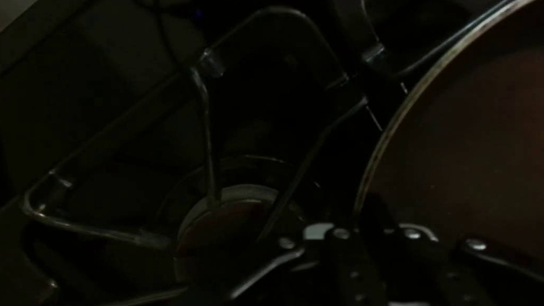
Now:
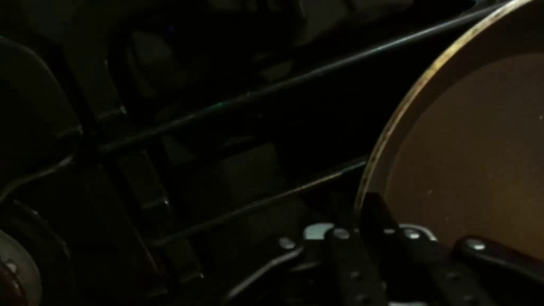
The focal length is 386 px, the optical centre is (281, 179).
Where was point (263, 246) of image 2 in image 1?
on the gripper
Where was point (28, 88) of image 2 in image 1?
[302, 49]
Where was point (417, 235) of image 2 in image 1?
on the gripper
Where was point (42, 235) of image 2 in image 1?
[308, 188]
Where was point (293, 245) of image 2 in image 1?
on the gripper
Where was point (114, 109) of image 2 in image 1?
[376, 48]
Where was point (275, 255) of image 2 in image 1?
on the gripper
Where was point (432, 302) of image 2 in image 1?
on the gripper
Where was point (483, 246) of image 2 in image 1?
on the gripper
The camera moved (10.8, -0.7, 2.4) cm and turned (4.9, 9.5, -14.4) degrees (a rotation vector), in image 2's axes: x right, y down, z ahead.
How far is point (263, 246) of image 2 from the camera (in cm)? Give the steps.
In image 1: it moves with the camera, so can't triangulate
Estimated depth ≈ 12.0 cm
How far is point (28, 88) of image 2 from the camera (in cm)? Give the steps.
In image 1: (302, 49)
Lens distortion: small
With the camera's turn undone = (302, 49) rotated by (-4.9, -9.5, 14.4) degrees = (266, 86)
Parallax in x = 266 - 28 = 238 px
Pixels from centre = 266 - 281 = -15 px
Depth = (focal length · move right - pixels from centre · move ahead) / parallax = (386 · 10.8 - (-15) · 2.4) / 238 = (4168.8 - (-36)) / 238 = 4204.8 / 238 = 17.7 cm
